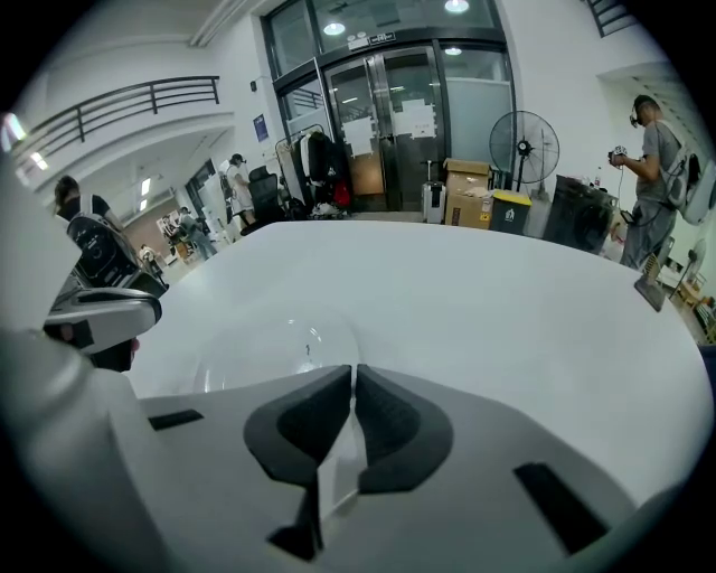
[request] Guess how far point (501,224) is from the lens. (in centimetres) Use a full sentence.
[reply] The camera sees point (501,224) at a depth of 137.4 cm.
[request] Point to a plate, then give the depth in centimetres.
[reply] (267,349), 14.8 cm
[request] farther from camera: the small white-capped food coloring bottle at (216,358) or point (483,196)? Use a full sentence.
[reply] I can't find the small white-capped food coloring bottle in this picture.
